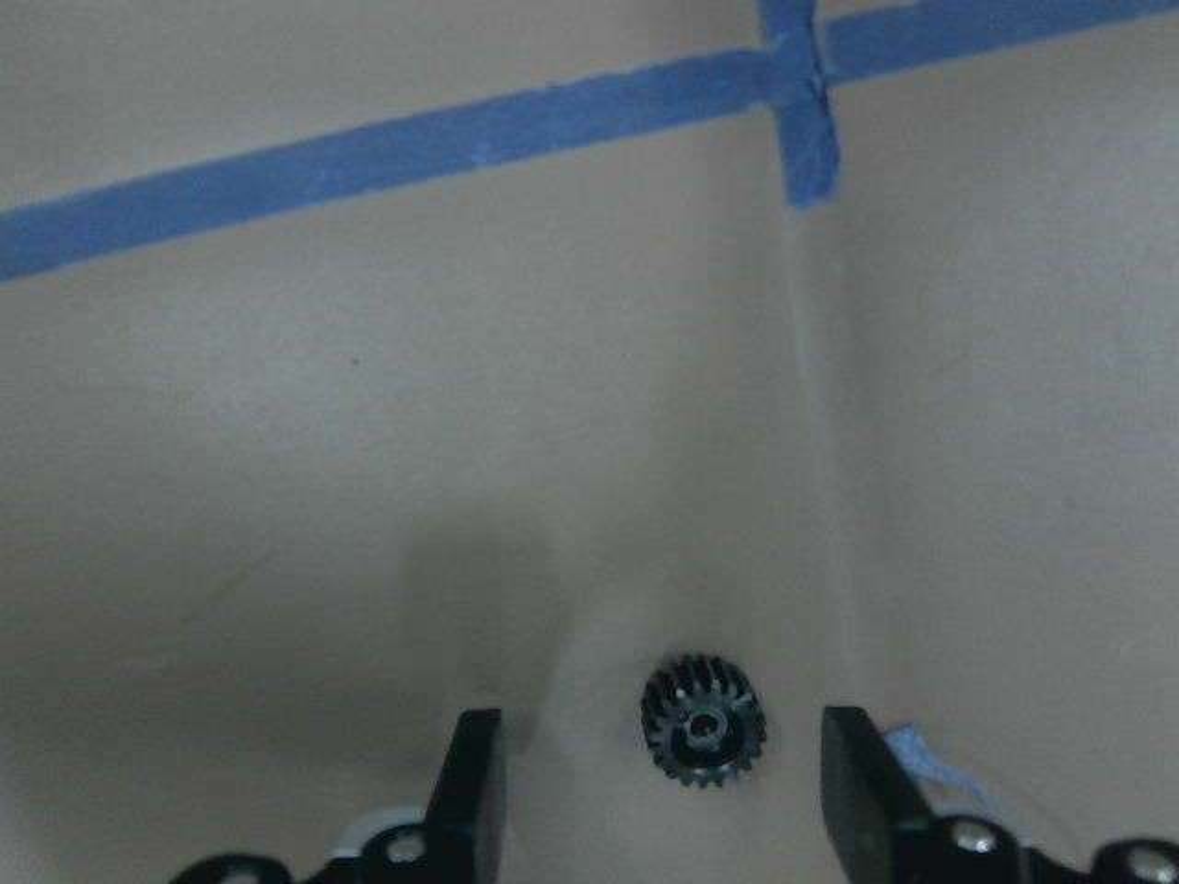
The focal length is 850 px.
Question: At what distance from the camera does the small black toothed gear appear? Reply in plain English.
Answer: 156mm from the camera.

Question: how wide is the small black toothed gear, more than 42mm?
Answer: No.

